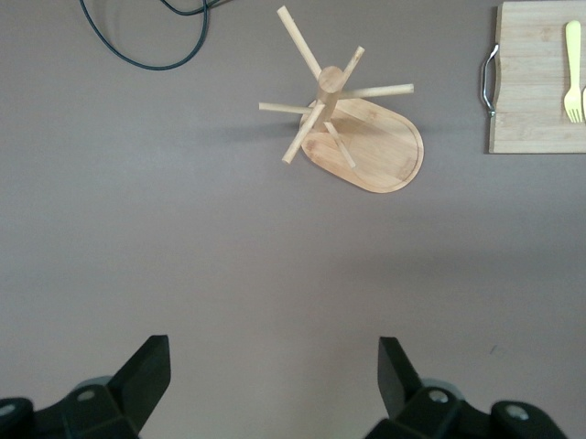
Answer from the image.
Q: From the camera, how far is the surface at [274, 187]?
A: From the lens, the surface at [274, 187] is about 62.9 cm away.
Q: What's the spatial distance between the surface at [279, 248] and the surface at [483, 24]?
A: The straight-line distance between the surface at [279, 248] and the surface at [483, 24] is 51.1 cm.
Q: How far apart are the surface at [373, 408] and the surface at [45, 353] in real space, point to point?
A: Measured point to point, the surface at [373, 408] and the surface at [45, 353] are 63.9 cm apart.
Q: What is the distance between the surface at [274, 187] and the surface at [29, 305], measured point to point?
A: distance from the surface at [274, 187] to the surface at [29, 305] is roughly 51.8 cm
